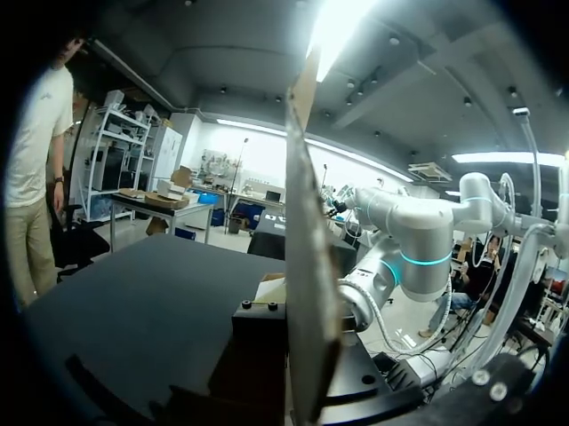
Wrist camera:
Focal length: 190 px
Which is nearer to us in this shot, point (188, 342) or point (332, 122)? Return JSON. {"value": "point (188, 342)"}
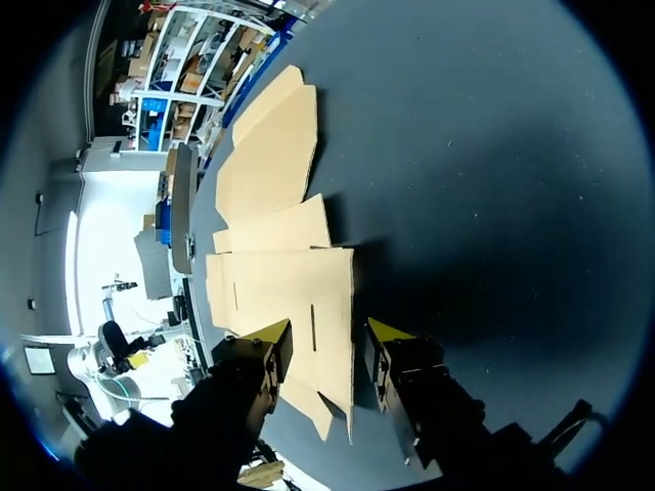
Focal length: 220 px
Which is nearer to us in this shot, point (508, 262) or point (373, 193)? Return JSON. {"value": "point (508, 262)"}
